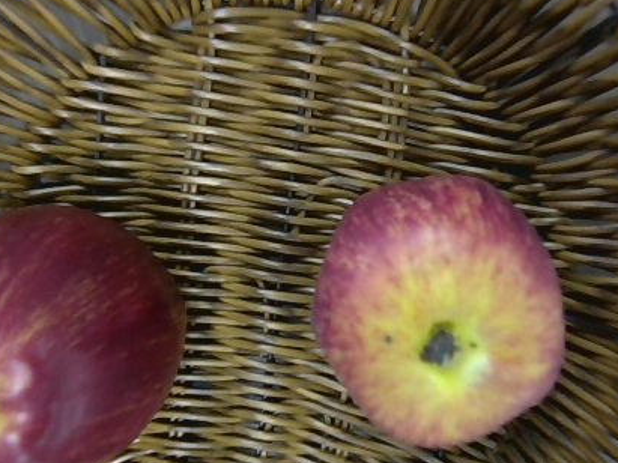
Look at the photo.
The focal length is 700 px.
### Find the depth of the spot at (387, 119).
232 mm

### What depth would a depth sensor at the camera report for the spot at (80, 232)?
201 mm

### What's the z-distance of the apple at (441, 311) from the camera?
176 mm

### Tell me the distance from the camera to the spot at (266, 423).
258 mm

### How distant is the spot at (518, 373) from the spot at (387, 119)?
96 mm

### Which has the lower depth value, the spot at (184, 66) or the spot at (518, 373)?
the spot at (518, 373)

